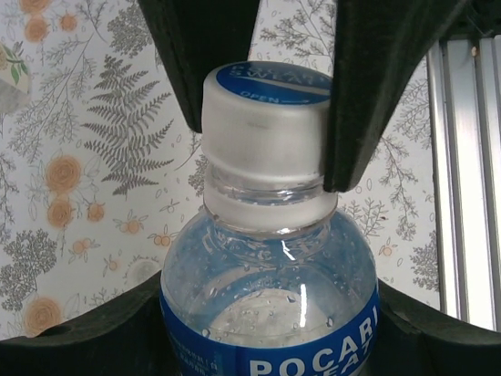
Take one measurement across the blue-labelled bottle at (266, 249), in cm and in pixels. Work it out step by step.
Actual span ≈ 5.5 cm
Edges: (168, 249), (370, 249)
Span in pixels = 370 - 168 = 202 px
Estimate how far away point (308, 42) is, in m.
0.363
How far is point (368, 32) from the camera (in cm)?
4.9
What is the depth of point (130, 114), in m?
0.373
